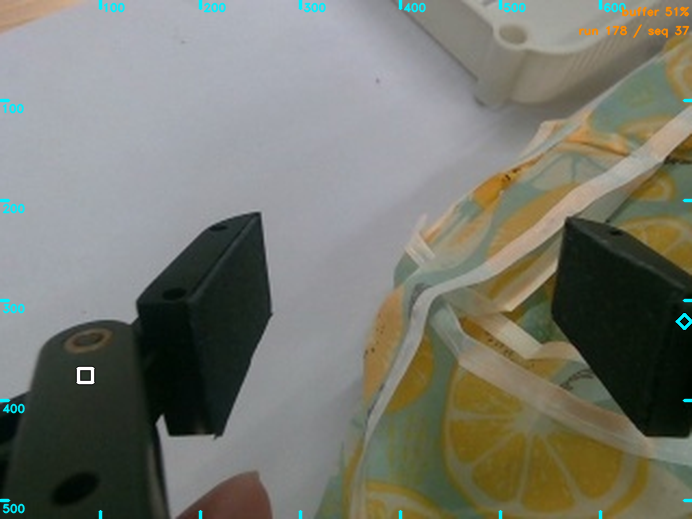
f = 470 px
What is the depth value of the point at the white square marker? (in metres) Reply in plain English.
Estimated at 0.07 metres.
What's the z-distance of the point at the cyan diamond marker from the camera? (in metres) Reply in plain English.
The depth is 0.07 metres.
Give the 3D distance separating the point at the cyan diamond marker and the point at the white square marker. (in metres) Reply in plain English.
I get 0.09 metres.
